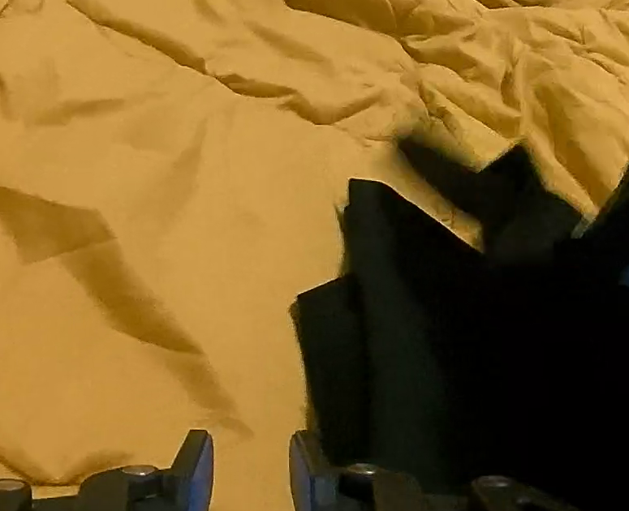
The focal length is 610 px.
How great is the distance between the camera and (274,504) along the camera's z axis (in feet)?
0.660

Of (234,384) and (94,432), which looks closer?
(94,432)

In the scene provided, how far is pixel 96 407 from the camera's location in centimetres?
20.0

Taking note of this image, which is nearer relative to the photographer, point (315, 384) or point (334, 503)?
point (334, 503)

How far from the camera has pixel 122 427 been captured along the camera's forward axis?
0.199 metres

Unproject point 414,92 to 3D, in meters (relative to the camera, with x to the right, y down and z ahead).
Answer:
(0.096, -0.156, 0.561)

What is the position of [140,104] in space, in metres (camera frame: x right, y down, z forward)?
(-0.096, -0.086, 0.325)

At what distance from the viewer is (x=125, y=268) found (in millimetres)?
238

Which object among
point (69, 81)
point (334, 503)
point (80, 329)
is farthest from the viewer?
point (69, 81)

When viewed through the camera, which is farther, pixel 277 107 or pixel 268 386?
pixel 277 107

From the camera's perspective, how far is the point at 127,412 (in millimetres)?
204

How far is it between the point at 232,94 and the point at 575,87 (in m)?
0.428

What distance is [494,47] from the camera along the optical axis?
0.648 metres

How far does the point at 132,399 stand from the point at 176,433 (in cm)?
2.0

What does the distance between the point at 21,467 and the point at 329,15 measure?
21.97 inches

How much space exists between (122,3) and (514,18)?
0.558 m

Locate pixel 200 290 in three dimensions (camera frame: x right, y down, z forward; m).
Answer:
(-0.048, 0.015, 0.255)

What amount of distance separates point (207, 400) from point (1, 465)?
0.081 m

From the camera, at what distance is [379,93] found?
1.594ft

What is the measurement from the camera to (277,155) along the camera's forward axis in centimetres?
35.9

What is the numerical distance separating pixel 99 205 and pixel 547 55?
633mm

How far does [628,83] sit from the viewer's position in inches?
26.81

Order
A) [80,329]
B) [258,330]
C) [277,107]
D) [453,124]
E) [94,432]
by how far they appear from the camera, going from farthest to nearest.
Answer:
[453,124] > [277,107] > [258,330] > [80,329] > [94,432]
